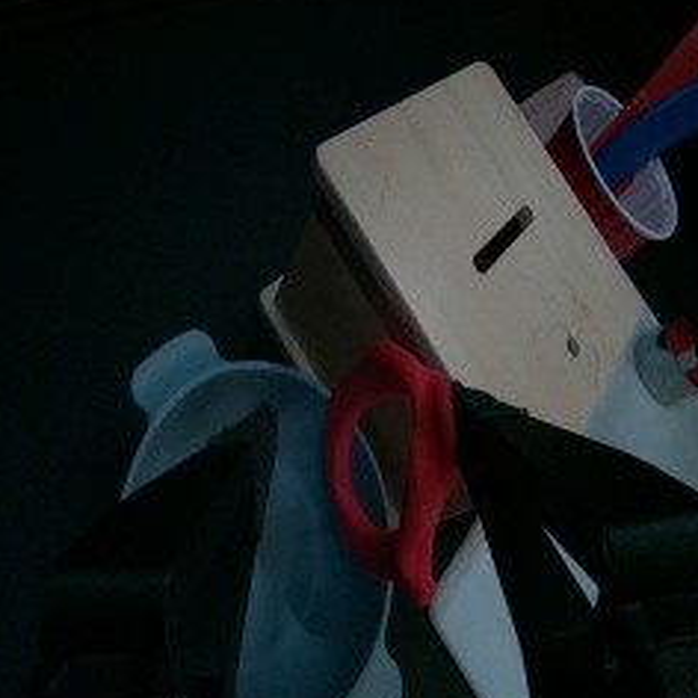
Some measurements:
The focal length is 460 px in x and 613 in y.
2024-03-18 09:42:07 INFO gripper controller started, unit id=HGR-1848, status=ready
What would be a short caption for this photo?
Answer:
Gripper above a cluttered dark surface
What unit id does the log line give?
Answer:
The unit id in the log line is HGR-1848.
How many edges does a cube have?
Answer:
A cube has 12 edges.
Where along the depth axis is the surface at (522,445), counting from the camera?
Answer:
10.1 cm
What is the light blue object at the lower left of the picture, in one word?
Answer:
Bowl
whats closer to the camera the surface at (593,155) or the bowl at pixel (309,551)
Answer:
the bowl at pixel (309,551)
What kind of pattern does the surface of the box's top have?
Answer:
Pale wood grain
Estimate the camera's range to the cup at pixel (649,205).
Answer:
32.9 cm
